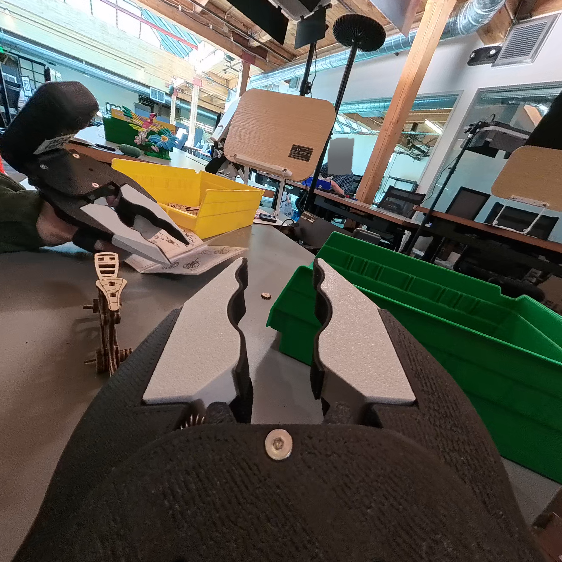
- Can you tell how far the surface at [37, 228] is from the camera? Give it in cm. Roughly is fine.
- Maybe 27 cm.
- Find the depth of the surface at [545, 219]. Give it in cm. Roughly is fine.
- 191 cm or so.
- How much is the distance from the surface at [268, 402] to the surface at [37, 228]? Give it in cm. Roughly is fine.
- I'd say 32 cm.
- How far is the surface at [395, 83] away from the surface at [545, 219]? Give it in cm. Roughly is fine.
- 360 cm
